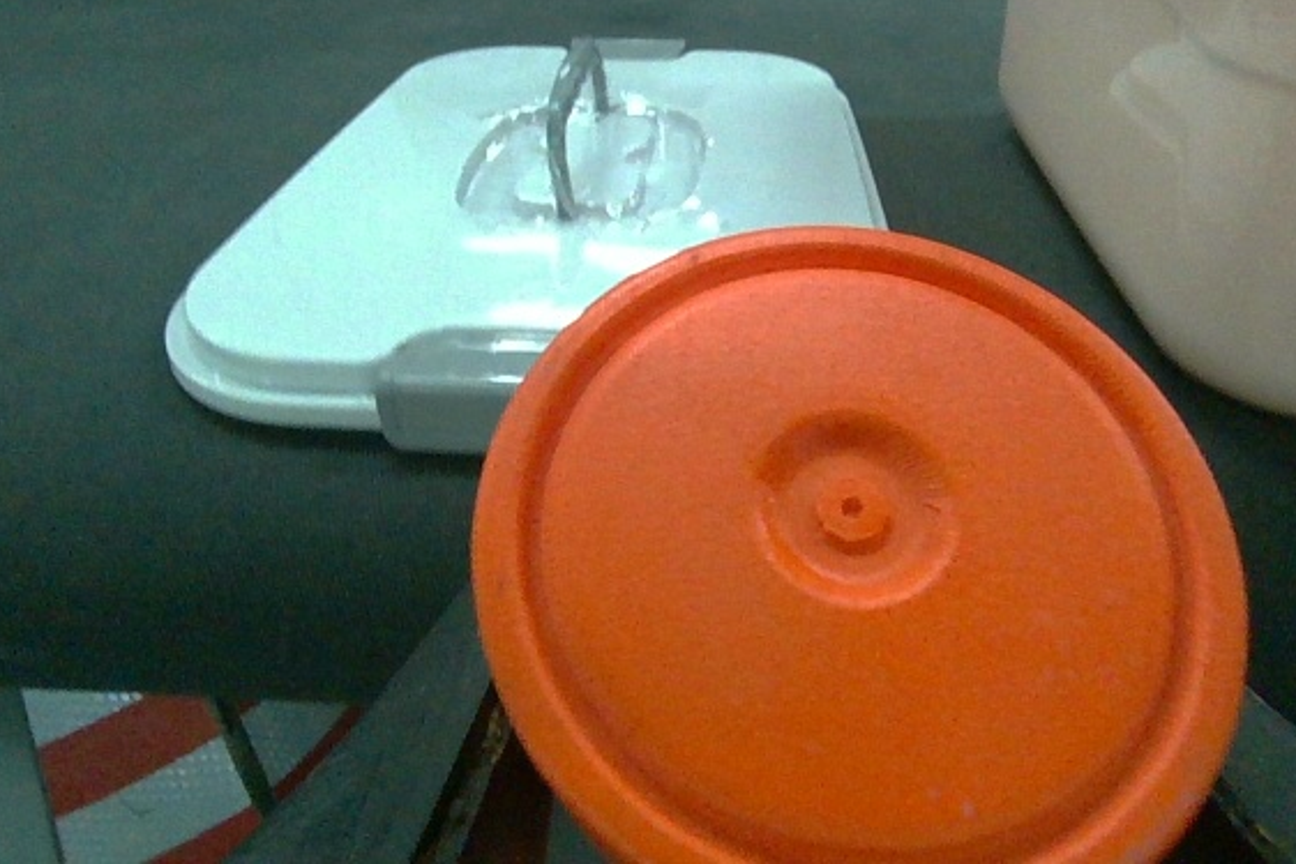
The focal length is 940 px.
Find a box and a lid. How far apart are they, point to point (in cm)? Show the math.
Box: at (1214, 79), depth ≈ 22.7 cm
Lid: at (859, 570), depth ≈ 6.4 cm
Offset in the image plane ≈ 13.8 cm
Depth offset = 22.7 − 6.4 = 16.3 cm
Distance = √(offset in the image plane² + depth offset²) = √(13.8² + 16.3²) = 21.4 cm
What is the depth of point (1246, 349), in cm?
24.7
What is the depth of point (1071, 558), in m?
0.06
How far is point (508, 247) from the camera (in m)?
0.34
